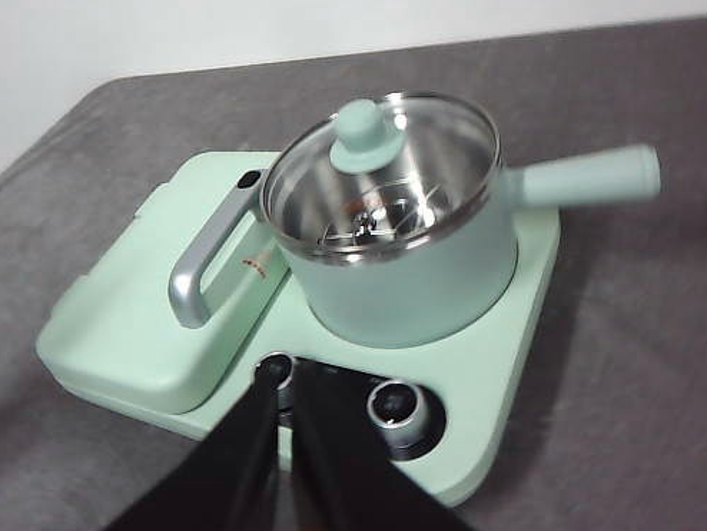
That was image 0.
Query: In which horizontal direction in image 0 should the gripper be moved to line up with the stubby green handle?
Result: right
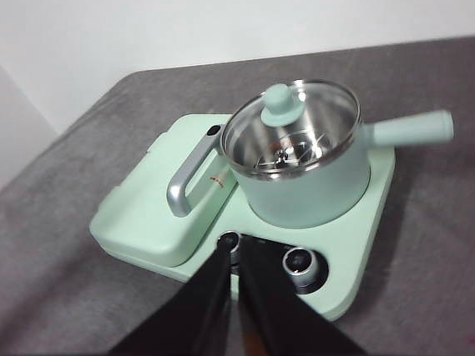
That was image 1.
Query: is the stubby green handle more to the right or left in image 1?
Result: right
